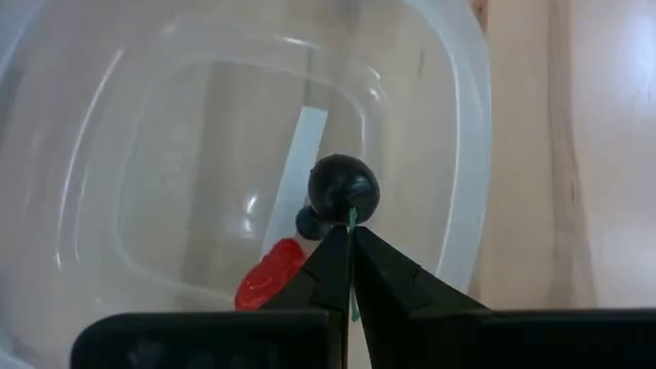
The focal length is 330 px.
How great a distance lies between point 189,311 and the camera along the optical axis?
5.51 inches

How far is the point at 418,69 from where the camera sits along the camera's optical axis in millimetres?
162

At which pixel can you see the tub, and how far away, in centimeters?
[154, 154], 14.8 centimeters

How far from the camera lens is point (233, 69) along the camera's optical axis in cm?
15.6

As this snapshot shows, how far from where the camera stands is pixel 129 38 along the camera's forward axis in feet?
0.51

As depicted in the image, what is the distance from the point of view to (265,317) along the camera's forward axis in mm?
36

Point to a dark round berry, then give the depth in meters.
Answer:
(343, 190), 0.110 meters

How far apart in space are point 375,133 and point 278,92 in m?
0.05

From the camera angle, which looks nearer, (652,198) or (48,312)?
(48,312)

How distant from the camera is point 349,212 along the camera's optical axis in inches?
4.40

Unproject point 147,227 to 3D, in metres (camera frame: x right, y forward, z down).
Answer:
(-0.077, 0.144, 0.019)

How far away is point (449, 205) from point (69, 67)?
19.0 centimetres

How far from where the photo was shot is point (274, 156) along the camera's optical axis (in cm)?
15.1

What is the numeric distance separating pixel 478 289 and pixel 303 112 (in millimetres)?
113

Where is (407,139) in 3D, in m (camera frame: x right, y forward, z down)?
(0.038, 0.156, -0.021)

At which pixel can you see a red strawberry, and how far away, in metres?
(269, 277), 0.120 metres

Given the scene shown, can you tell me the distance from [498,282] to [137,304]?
15.8 centimetres

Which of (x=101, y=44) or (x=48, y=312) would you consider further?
(x=101, y=44)

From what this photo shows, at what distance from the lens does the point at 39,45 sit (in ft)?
0.52
